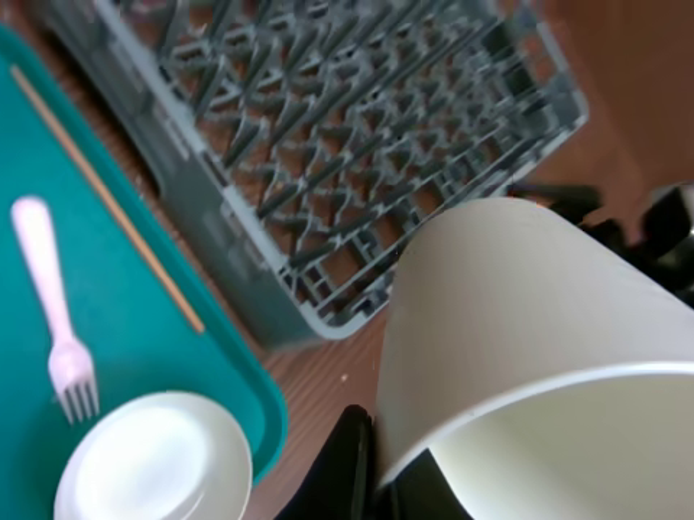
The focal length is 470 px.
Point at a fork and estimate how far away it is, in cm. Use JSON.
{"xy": [71, 366], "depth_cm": 32.1}
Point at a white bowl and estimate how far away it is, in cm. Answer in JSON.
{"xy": [161, 462], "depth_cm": 32.1}
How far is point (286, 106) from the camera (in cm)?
43.7
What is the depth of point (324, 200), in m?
0.456
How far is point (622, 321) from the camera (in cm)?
7.3
